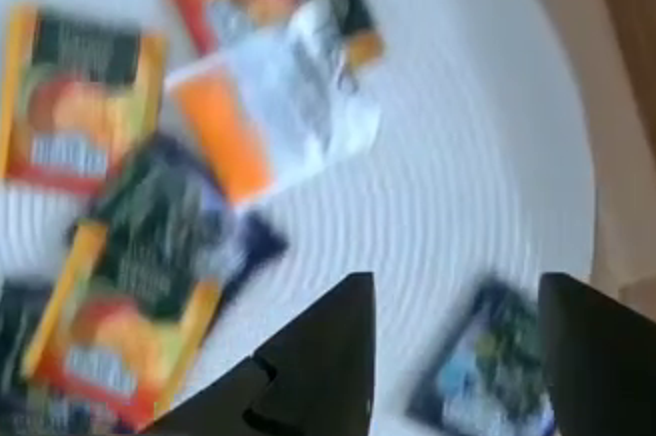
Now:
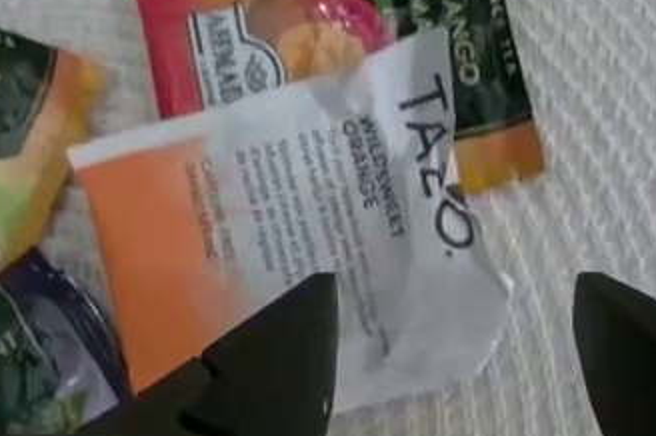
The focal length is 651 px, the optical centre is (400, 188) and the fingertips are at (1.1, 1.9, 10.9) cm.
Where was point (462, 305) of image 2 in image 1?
[357, 121]
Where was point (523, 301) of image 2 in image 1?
[384, 114]
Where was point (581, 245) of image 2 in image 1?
[409, 90]
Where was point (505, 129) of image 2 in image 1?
[363, 34]
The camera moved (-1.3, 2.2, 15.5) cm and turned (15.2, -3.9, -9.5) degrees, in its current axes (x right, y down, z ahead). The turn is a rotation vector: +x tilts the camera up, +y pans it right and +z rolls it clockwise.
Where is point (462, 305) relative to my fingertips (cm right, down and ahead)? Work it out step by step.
In image 1: (357, 121)
Lens distortion: small
With the camera's turn undone = (357, 121) rotated by (-15.2, 3.9, 9.5) degrees = (399, 292)
Parallax in x = 399 - 462 = -63 px
Pixels from centre = 399 - 400 = -1 px
Depth = (focal length * move right - pixels from centre * move ahead) / parallax = (651 * (-1.3) - (-1) * 15.5) / (-63) = (-846.3 - (-15.5)) / (-63) = -830.8 / (-63) = 13.2 cm
Right of the camera = (x - centre x) * depth / focal length = (462 - 400) * 13.2 / 651 = 1.3 cm
Down from the camera = (y - centre y) * depth / focal length = (305 - 188) * 13.2 / 651 = 2.4 cm
Offset = (right, down, depth) - fingertips = (1.3, 2.4, 13.2) - (1.1, 1.9, 10.9) = (0.2, 0.5, 2.3) cm
Between the fingers? no
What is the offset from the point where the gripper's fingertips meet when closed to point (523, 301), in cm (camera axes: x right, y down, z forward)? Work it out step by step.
In image 1: (384, 114)
Lens distortion: small
With the camera's turn undone = (384, 114) rotated by (-15.2, 3.9, 9.5) degrees = (427, 289)
Parallax in x = 427 - 523 = -96 px
Pixels from centre = 427 - 400 = 27 px
Depth = (focal length * move right - pixels from centre * move ahead) / parallax = (651 * (-1.3) - 27 * 15.5) / (-96) = (-846.3 - 418.5) / (-96) = -1264.8 / (-96) = 13.2 cm
Right of the camera = (x - centre x) * depth / focal length = (523 - 400) * 13.2 / 651 = 2.5 cm
Down from the camera = (y - centre y) * depth / focal length = (301 - 188) * 13.2 / 651 = 2.3 cm
Offset = (right, down, depth) - fingertips = (2.5, 2.3, 13.2) - (1.1, 1.9, 10.9) = (1.4, 0.4, 2.3) cm
Between the fingers? no
